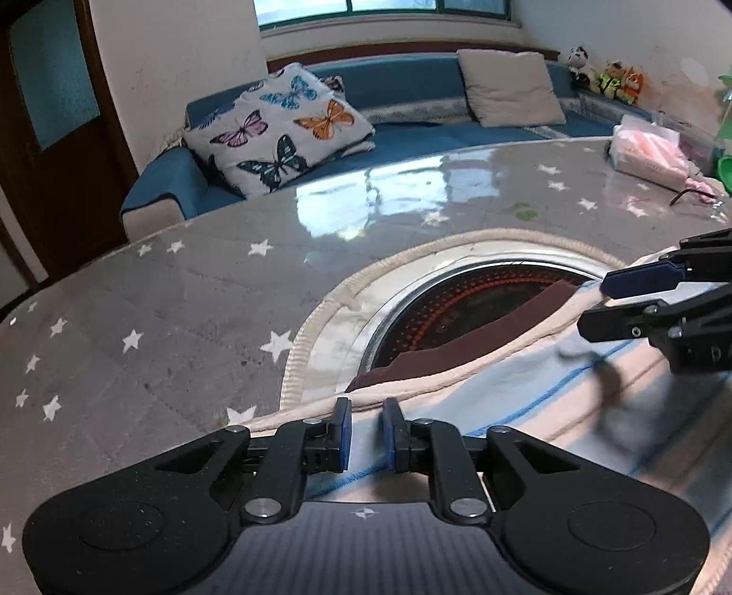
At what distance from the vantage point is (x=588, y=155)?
0.43 meters

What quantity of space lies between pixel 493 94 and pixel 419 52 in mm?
585

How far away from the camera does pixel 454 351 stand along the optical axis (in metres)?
0.19

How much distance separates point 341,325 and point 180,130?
1.61 meters

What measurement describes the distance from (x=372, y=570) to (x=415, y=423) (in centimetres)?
6.7

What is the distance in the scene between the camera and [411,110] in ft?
5.25

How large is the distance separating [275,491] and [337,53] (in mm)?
2131

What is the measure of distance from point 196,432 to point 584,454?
8.30 inches

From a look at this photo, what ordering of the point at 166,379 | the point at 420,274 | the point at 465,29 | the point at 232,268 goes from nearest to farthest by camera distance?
the point at 166,379
the point at 420,274
the point at 232,268
the point at 465,29

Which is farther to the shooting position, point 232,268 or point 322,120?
point 322,120

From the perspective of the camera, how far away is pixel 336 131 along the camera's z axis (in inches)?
49.11

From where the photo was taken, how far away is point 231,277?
27.8cm

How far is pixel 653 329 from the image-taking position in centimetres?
12.4

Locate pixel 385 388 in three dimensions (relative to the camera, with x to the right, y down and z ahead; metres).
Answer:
(0.010, 0.045, 0.171)

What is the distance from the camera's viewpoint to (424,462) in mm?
93

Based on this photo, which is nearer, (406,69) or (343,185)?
(343,185)

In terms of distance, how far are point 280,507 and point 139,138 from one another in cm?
191.5

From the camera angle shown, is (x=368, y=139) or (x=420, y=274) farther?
(x=368, y=139)

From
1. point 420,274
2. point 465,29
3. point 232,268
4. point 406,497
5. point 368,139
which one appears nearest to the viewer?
point 406,497

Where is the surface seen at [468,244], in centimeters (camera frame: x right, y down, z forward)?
(8.4, -4.5, 27.9)

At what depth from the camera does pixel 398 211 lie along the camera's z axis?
0.33m

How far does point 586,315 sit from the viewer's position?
17.0cm

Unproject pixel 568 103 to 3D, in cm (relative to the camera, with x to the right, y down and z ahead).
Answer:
(127.4, -126.2, 170.0)
